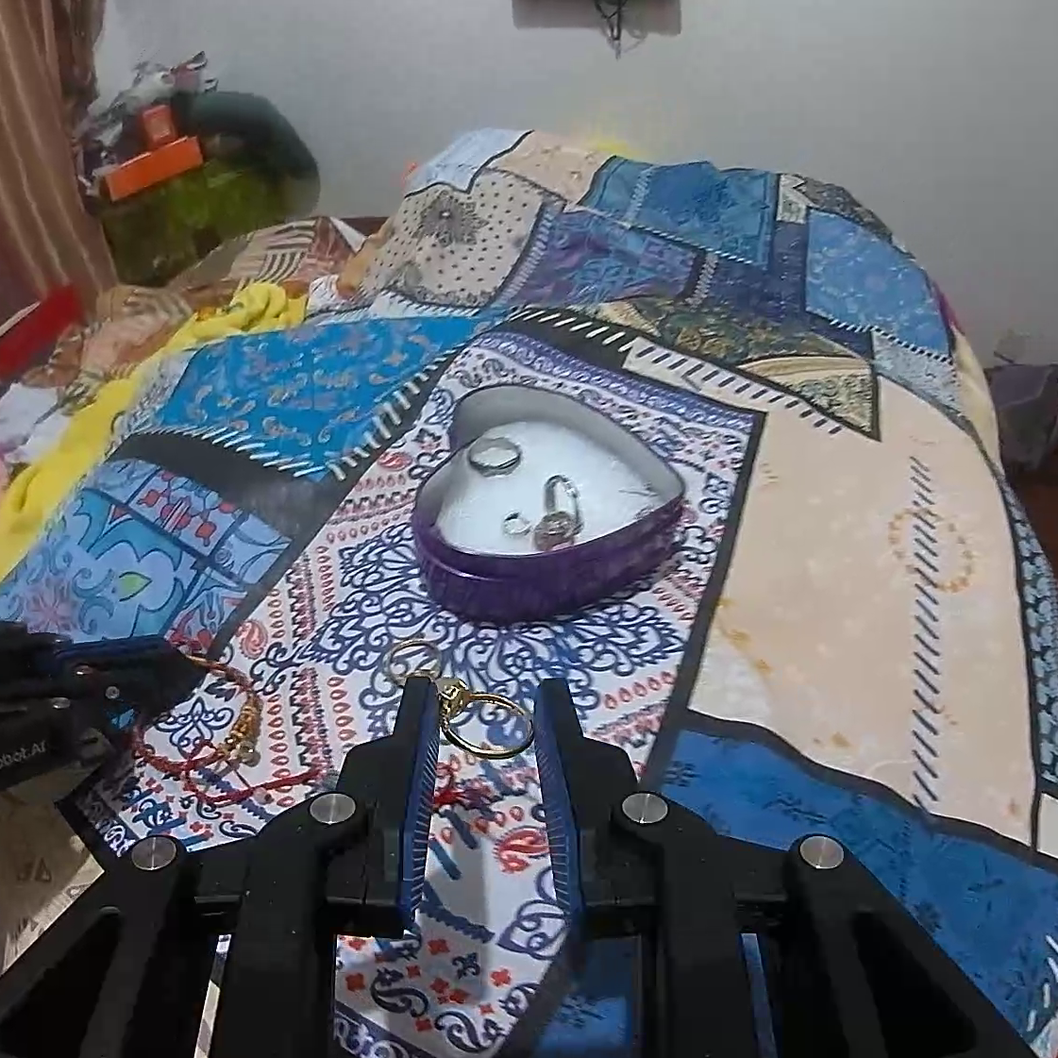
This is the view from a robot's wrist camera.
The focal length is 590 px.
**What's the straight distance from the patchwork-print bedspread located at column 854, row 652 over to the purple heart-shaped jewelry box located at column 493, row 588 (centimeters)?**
14.6 centimeters

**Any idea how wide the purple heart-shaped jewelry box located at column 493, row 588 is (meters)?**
0.090 meters

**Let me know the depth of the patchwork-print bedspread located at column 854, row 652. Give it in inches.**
7.6 inches

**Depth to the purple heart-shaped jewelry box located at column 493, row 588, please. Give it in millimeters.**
195 millimeters

